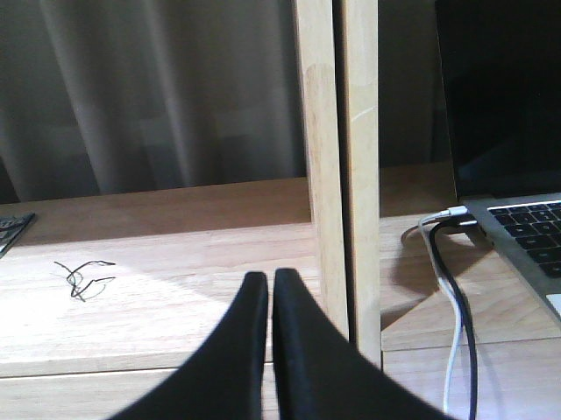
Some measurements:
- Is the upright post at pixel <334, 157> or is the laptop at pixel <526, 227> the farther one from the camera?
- In this photo, of the upright post at pixel <334, 157> and the laptop at pixel <526, 227>, the more distant one is the laptop.
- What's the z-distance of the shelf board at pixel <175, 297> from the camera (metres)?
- Looking through the camera, the shelf board at pixel <175, 297> is about 0.387m away.
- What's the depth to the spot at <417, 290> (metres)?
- Relative to the camera, the spot at <417, 290> sits at a depth of 0.363m.
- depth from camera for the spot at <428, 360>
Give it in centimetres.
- In this image, the depth of the spot at <428, 360> is roughly 33.4cm.
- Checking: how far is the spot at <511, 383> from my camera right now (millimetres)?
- In this image, the depth of the spot at <511, 383> is roughly 343mm.
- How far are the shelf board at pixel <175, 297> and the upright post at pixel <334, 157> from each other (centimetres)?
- A straight line from the shelf board at pixel <175, 297> to the upright post at pixel <334, 157> would be 21.1cm long.
